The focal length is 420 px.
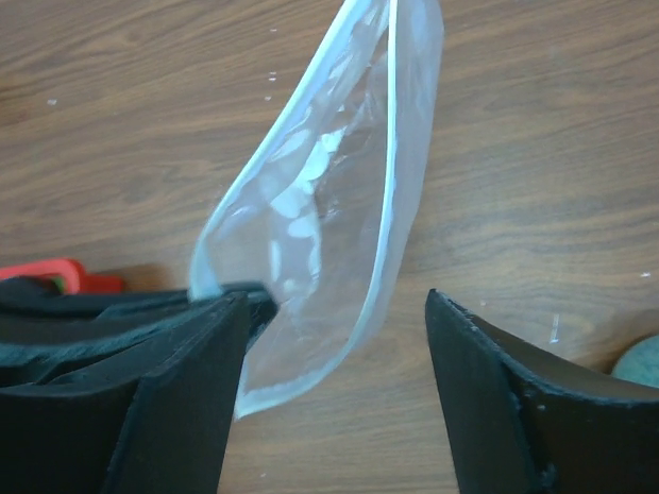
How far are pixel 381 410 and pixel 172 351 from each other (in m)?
0.314

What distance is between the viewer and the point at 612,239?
0.333 meters

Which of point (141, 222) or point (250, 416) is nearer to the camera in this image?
point (250, 416)

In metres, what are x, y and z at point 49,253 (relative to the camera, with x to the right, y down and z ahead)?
(-0.313, 0.007, 0.471)

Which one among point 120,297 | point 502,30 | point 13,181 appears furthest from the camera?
point 13,181

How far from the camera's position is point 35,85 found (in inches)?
19.42

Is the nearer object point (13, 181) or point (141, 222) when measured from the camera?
point (141, 222)

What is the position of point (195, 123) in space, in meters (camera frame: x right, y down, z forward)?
(-0.139, -0.128, 0.436)

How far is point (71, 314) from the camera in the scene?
0.151 m

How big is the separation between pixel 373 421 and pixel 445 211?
0.648ft

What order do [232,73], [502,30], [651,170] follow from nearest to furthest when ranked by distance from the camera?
[651,170]
[502,30]
[232,73]

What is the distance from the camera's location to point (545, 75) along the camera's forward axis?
355 mm

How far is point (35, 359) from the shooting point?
0.126 meters

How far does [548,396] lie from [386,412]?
0.329 meters

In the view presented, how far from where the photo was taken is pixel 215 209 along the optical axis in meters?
0.424

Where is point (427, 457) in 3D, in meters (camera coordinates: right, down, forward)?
(0.085, 0.183, 0.357)

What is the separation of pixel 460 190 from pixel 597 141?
0.387 feet

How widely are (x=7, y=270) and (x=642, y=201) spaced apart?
0.550 m

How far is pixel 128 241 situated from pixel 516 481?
45.1cm

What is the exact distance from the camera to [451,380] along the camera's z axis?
113 millimetres

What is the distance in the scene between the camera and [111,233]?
1.485ft

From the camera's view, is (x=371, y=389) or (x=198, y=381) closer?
(x=198, y=381)

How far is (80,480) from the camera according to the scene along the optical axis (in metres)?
0.059
